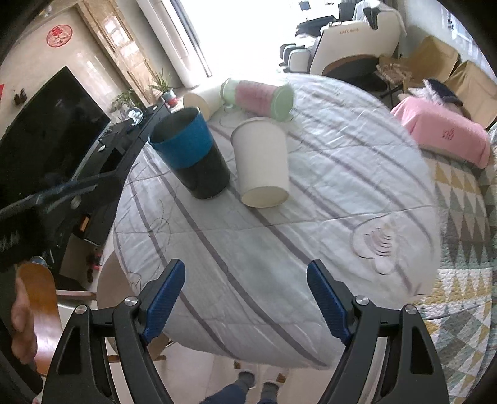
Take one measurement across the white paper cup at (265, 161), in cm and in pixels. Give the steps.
Physical size: about 5.7 cm
Endpoints: (236, 164), (287, 160)
Apparent size = sqrt((287 - 236)^2 + (164 - 160)^2) = 51 px
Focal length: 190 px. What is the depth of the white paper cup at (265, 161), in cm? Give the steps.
Depth = focal length * physical size / apparent size = 190 * 5.7 / 51 = 21.2 cm
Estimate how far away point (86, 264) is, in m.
1.234
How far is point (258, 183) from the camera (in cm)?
18.5
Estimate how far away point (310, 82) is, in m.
0.336
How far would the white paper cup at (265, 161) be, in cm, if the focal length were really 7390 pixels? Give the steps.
Depth = focal length * physical size / apparent size = 7390 * 5.7 / 51 = 825.9 cm
